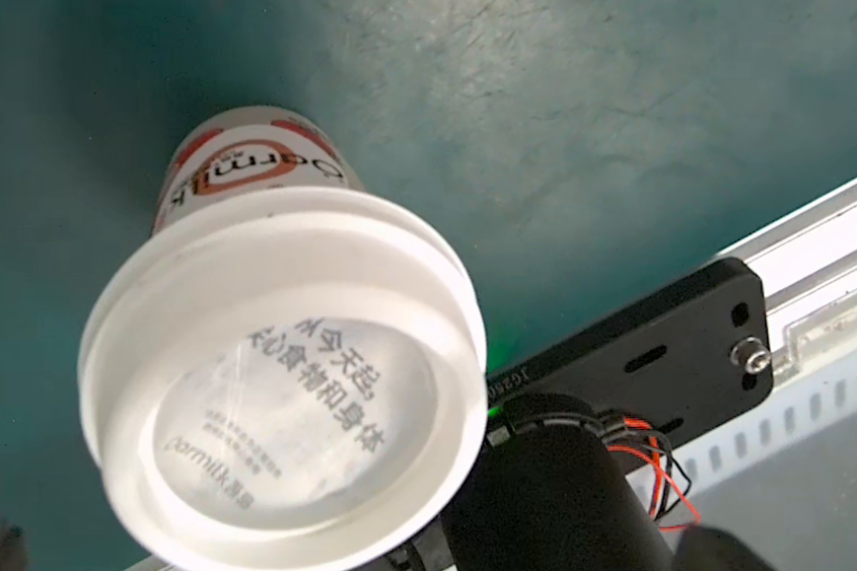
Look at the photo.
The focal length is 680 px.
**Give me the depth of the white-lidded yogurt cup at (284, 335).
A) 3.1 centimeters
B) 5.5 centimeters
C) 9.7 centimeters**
C

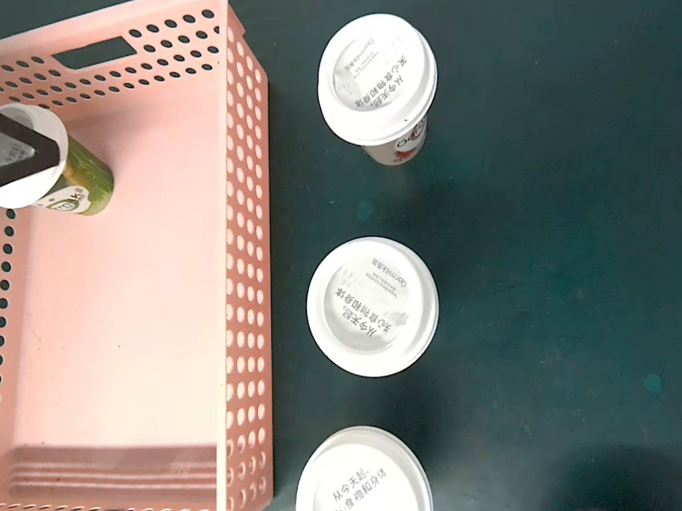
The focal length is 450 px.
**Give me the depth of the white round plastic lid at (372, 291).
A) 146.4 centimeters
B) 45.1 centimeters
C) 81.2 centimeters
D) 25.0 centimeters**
D

